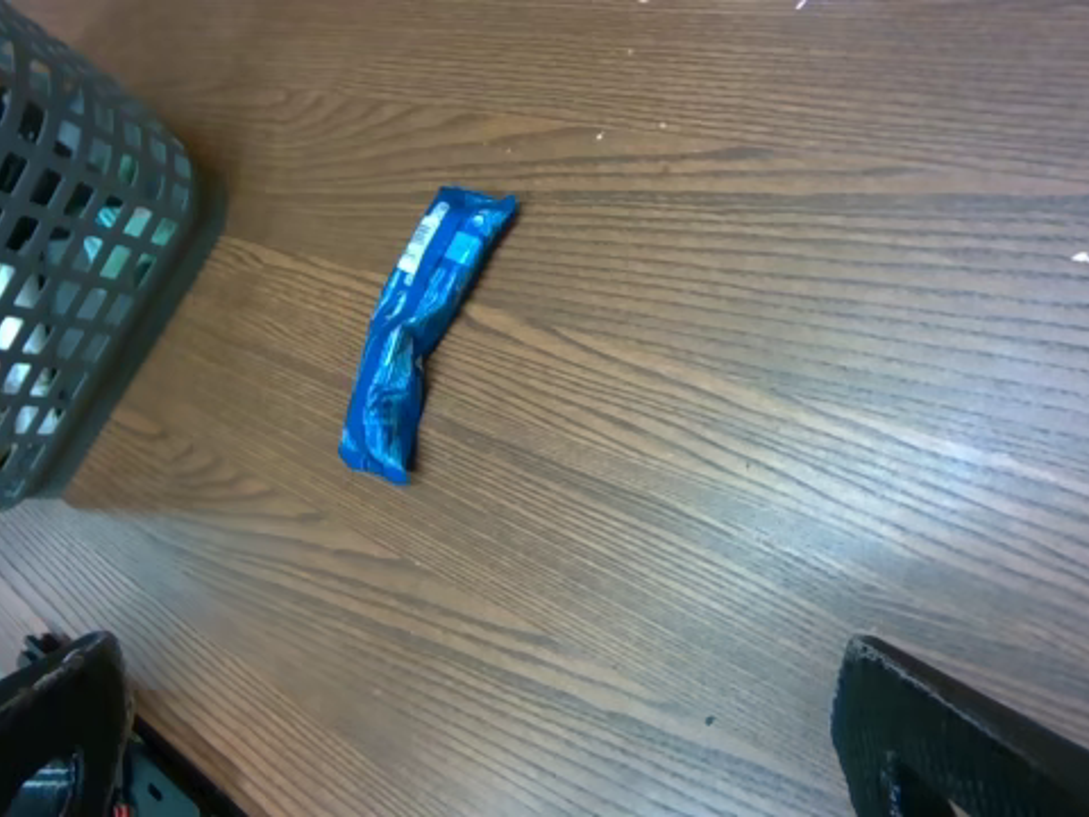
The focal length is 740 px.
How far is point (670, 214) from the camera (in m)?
0.405
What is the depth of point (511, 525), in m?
0.425
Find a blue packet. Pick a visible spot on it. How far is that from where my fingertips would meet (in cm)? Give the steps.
Where the fingertips would meet: pixel (474, 675), depth ≈ 9.5 cm
Blue packet: pixel (466, 219), depth ≈ 44.0 cm
Forward = object depth − fingertip depth = 44.0 − 9.5 = 34.5 cm
Right of the fingertips ≈ -0.6 cm
Down from the fingertips ≈ -14.6 cm
Straight-line distance = √(forward² + right² + down²) = √(34.5² + (-0.6)² + (-14.6)²) = 37.5 cm
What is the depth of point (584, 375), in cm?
41.6
